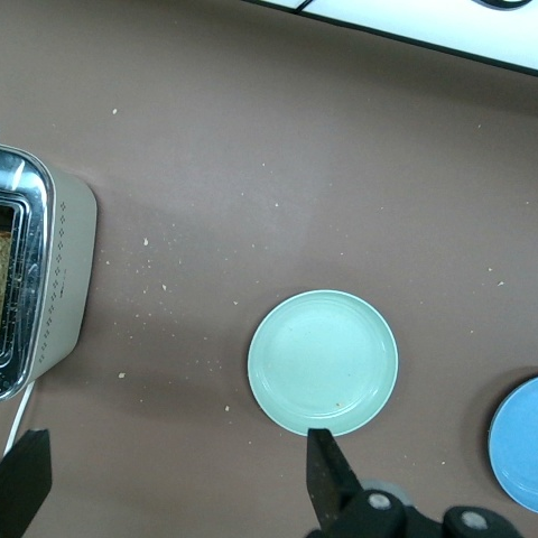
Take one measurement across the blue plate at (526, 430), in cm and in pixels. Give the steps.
Actual size ~ 16.8 cm
Edge pixels: (525, 383), (525, 507)
Size in the image = 507 - 383 = 124 px
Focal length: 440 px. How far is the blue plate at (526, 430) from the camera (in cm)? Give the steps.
Distance from the camera = focal length * actual size / size in the image = 440 * 16.8 / 124 = 59.6 cm
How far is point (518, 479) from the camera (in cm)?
59.4
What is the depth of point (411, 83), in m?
0.570
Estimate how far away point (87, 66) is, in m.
0.571
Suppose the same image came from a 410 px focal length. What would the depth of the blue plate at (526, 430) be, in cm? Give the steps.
Distance from the camera = focal length * actual size / size in the image = 410 * 16.8 / 124 = 55.5 cm
